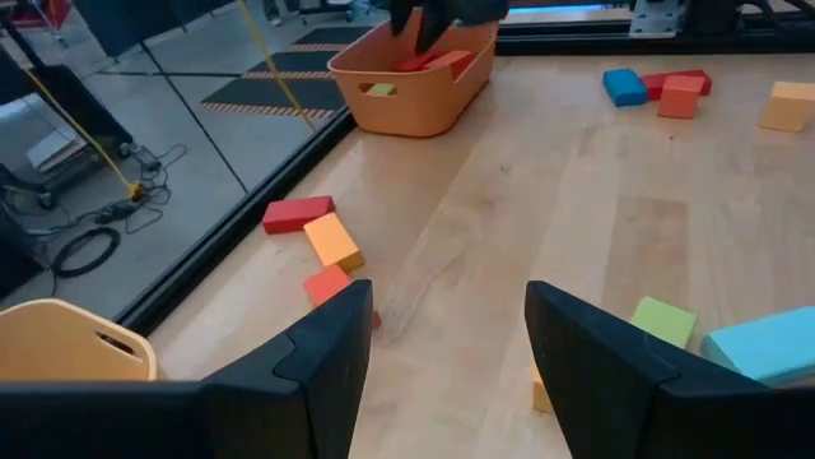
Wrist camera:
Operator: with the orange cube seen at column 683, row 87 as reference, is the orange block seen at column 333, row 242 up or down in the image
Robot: down
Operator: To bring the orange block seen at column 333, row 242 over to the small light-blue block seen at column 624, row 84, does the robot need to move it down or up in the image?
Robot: up
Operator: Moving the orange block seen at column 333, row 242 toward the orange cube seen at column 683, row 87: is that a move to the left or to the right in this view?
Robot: right
